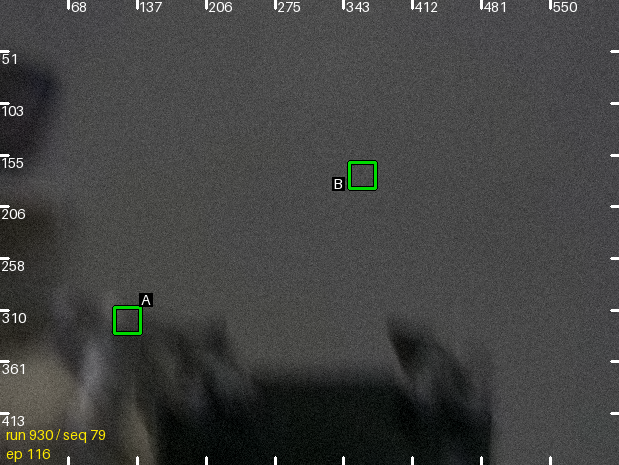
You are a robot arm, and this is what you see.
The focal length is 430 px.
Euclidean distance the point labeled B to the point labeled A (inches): 12.7
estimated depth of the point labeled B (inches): 21.3
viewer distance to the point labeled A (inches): 16.1
